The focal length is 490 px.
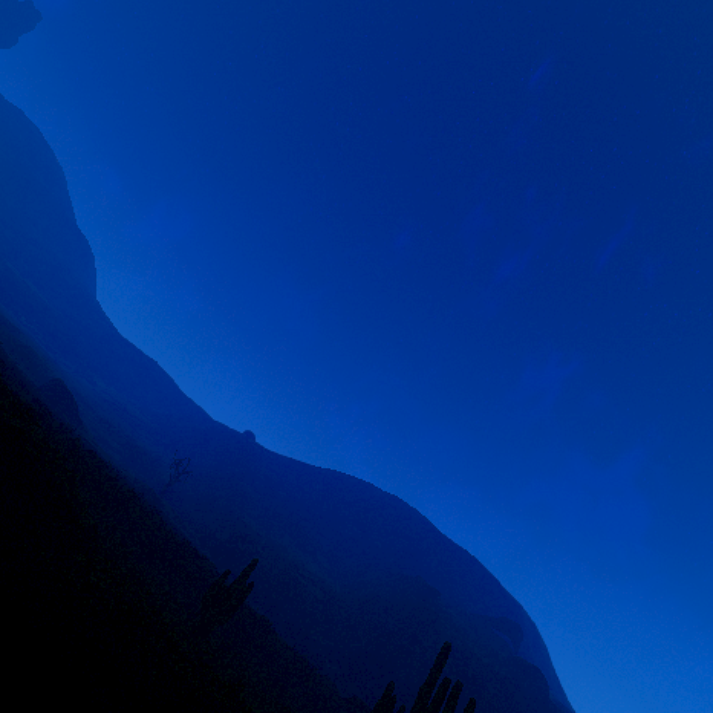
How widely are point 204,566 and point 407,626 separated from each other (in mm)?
31097

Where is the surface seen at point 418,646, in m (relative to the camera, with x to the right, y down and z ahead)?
(6.41, 30.81, 50.80)

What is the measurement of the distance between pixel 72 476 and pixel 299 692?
63.6ft

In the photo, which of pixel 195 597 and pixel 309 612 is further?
pixel 309 612

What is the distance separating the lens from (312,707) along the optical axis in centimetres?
2564

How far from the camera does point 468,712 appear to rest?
14.2 meters

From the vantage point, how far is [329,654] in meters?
44.8

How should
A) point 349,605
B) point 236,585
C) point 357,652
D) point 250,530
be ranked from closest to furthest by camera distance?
point 236,585 < point 357,652 < point 349,605 < point 250,530

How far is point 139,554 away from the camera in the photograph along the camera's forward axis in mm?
24365

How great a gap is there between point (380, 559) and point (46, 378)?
55989 mm

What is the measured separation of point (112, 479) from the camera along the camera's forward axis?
28.5m

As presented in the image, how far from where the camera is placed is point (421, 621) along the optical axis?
55.7 metres

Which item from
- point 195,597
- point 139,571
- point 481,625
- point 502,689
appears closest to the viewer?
point 139,571

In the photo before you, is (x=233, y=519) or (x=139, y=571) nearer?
(x=139, y=571)

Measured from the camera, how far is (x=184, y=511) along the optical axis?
6006 centimetres

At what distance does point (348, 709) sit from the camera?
2922cm

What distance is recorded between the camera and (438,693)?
16.6 meters

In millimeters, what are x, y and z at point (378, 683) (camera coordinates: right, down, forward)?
(1940, 29900, 43212)

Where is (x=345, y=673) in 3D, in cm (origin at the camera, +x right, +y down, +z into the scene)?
(-110, 2877, 4251)

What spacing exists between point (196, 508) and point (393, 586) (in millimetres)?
28411

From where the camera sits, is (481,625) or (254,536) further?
(481,625)

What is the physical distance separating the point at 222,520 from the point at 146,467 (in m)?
15.9

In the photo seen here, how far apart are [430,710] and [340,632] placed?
39.8 m
